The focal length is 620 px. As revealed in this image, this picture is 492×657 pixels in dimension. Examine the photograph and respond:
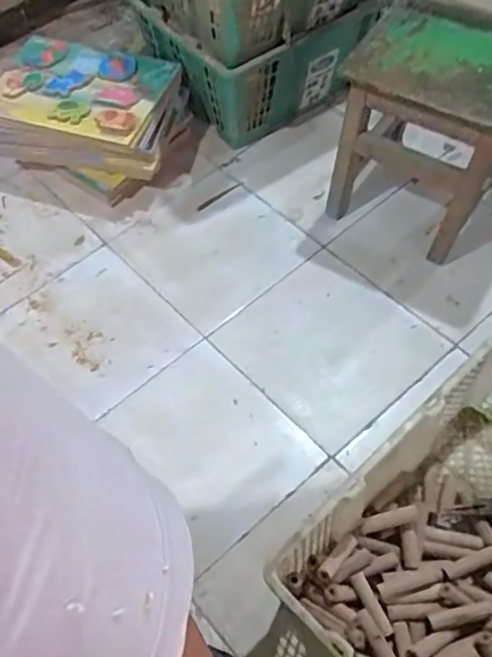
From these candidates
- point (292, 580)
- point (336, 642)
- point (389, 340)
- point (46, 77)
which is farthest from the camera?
point (46, 77)

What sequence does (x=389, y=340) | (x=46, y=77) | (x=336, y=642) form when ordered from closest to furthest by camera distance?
(x=336, y=642) → (x=389, y=340) → (x=46, y=77)

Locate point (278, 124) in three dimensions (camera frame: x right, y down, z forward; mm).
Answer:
(65, -441, 1379)

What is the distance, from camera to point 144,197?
1.240m

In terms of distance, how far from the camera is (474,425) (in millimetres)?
1015

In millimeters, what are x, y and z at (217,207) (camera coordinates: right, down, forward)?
(-59, -239, 1240)

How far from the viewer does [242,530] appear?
901 mm

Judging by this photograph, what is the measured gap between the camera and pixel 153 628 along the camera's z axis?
0.233 m

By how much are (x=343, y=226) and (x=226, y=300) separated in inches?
10.95

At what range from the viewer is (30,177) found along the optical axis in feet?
4.178

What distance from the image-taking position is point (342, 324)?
1105mm

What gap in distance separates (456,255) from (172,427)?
0.604 m

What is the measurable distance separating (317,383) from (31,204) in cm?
69.6

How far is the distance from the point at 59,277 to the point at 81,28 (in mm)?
844

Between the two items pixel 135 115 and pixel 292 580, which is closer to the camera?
pixel 292 580

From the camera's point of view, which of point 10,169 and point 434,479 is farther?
point 10,169

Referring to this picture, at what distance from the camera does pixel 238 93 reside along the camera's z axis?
1228 mm

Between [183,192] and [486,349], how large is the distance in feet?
2.170

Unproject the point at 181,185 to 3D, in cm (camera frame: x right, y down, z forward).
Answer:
(-13.7, -29.7, 129.3)

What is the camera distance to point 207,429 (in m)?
0.993

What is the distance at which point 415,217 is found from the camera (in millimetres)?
1221

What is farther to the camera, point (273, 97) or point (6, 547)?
point (273, 97)

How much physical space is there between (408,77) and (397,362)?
0.443 metres
